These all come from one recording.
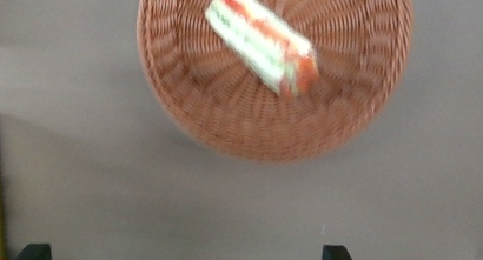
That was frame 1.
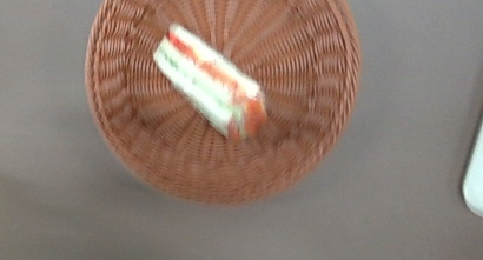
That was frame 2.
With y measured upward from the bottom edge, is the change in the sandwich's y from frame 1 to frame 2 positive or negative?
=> Negative
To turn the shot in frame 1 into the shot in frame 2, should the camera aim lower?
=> No
